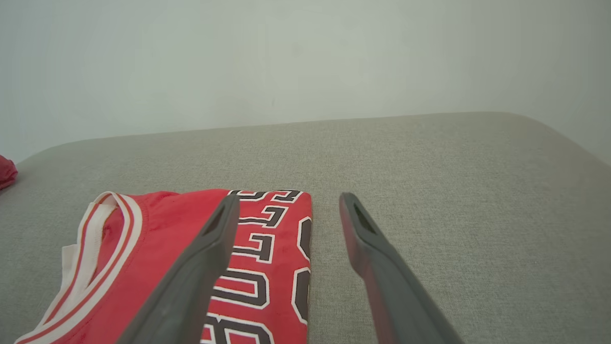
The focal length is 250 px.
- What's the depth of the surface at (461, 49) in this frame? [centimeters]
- 51.9 centimeters
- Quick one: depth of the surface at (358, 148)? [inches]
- 13.7 inches
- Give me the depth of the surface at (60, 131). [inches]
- 28.5 inches
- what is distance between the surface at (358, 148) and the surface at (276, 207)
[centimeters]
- 16.6 centimeters
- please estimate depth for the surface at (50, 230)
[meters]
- 0.272 meters
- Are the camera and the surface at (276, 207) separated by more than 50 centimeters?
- Nope
